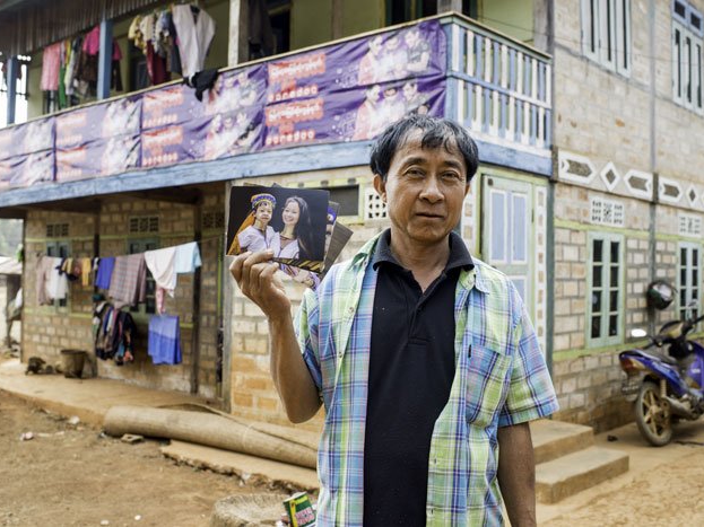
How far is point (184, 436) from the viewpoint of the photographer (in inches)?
301

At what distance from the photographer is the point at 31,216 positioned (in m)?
14.1

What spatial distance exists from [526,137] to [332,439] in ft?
20.2

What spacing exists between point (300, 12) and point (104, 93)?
3.12m

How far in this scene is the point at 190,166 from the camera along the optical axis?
866cm

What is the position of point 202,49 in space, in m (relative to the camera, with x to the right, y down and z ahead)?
(-1.95, -2.81, 8.94)

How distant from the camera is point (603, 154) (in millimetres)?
8831

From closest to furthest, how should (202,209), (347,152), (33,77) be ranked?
(347,152), (202,209), (33,77)

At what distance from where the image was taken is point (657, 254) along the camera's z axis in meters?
9.95

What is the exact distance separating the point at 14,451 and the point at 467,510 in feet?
24.4

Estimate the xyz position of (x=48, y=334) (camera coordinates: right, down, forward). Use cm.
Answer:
(-600, 140, 1349)

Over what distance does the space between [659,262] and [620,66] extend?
2898 mm

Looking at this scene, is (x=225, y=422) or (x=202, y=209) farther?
(x=202, y=209)

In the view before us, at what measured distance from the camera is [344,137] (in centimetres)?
707

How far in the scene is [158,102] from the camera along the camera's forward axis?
900cm

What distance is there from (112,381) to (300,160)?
6413mm

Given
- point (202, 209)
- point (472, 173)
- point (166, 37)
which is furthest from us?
point (202, 209)

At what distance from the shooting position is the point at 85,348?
41.4 ft

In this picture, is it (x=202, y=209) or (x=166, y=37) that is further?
(x=202, y=209)

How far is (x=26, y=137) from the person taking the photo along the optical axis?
11394mm

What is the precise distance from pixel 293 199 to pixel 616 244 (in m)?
7.87

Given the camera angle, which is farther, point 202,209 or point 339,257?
point 202,209

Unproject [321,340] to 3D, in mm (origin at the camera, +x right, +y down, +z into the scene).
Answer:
(-86, 217, 1930)
